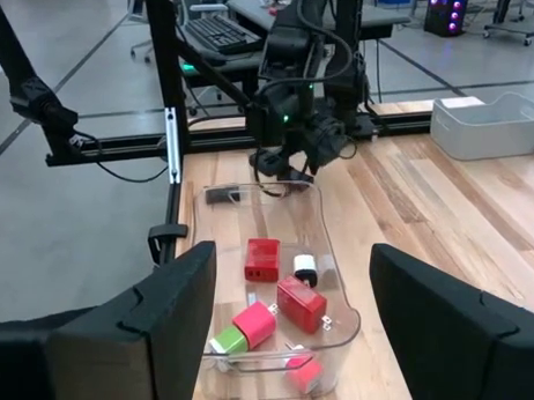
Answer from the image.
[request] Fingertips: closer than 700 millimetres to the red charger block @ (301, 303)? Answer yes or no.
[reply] yes
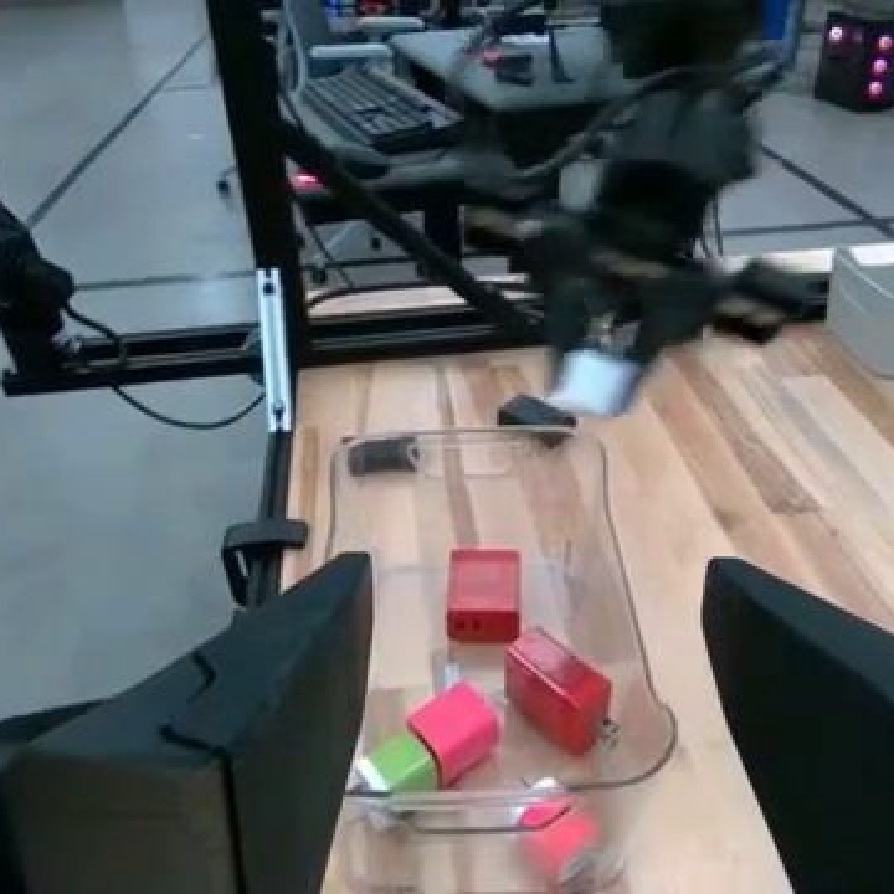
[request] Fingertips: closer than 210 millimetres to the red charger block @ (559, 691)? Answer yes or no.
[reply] no
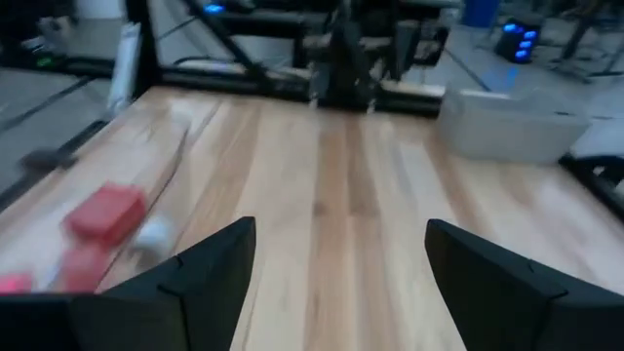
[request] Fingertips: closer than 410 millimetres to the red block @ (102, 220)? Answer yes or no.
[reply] yes
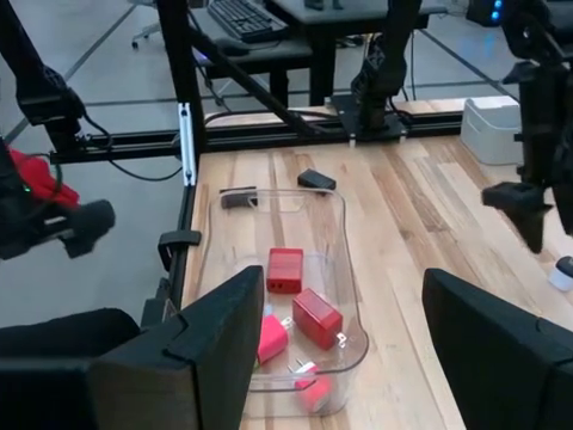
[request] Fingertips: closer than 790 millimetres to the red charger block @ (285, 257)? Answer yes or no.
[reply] yes
